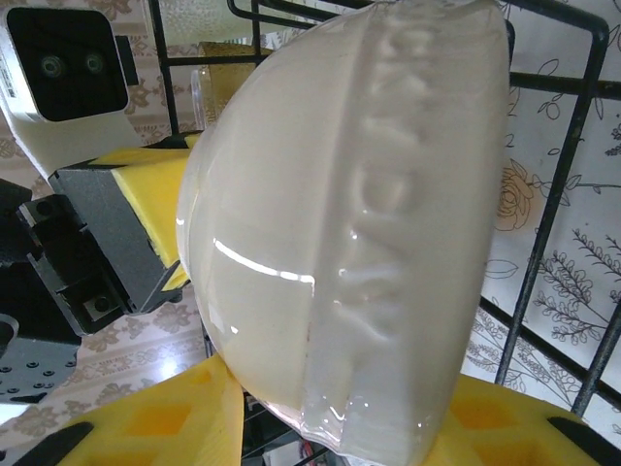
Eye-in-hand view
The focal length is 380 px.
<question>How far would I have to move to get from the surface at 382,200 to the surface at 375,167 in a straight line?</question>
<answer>about 0.6 cm</answer>
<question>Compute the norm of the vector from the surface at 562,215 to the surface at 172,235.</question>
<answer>about 13.4 cm</answer>
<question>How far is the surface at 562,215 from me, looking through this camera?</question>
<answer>about 13.3 cm</answer>
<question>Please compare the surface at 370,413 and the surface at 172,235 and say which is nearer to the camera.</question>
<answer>the surface at 370,413</answer>
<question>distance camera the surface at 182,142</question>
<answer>about 15.3 cm</answer>
